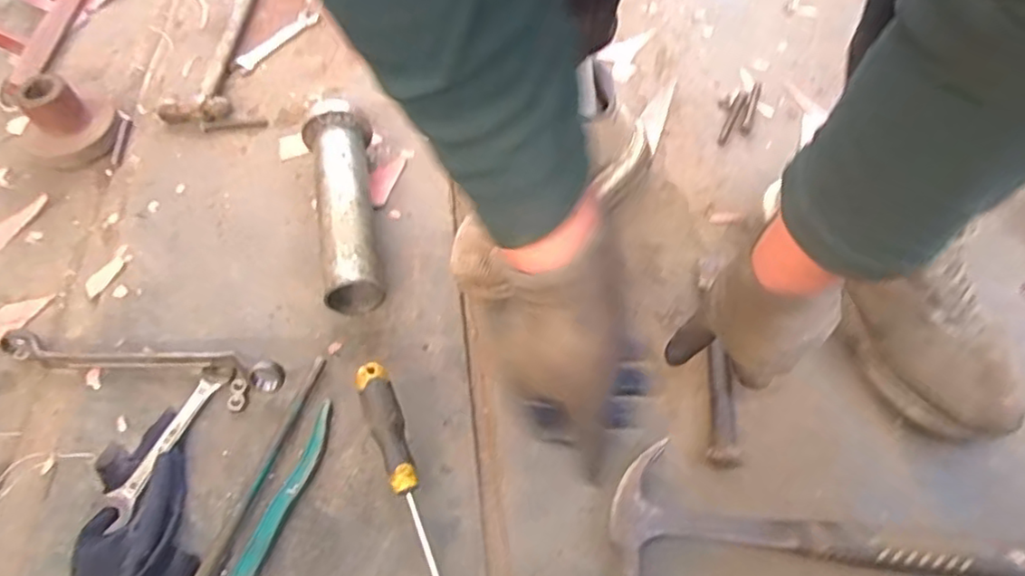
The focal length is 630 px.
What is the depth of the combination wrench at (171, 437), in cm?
58.9
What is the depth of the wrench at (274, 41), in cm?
92.1
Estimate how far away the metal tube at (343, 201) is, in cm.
69.6
